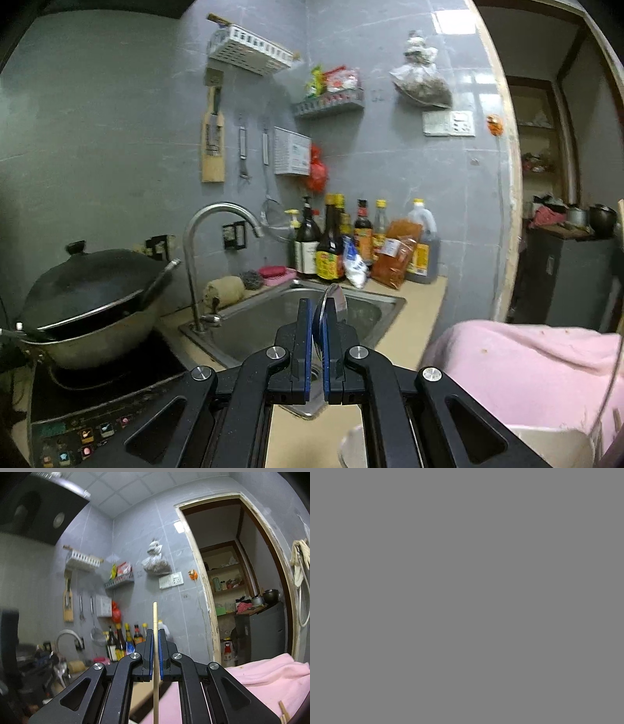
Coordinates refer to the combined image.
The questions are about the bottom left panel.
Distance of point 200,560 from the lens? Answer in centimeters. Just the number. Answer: 74.4
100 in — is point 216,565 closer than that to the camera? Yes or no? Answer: yes
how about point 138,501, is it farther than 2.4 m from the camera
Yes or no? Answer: no
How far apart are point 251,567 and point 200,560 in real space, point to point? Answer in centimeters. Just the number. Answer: 135.3
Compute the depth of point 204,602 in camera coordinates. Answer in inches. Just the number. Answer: 27.7
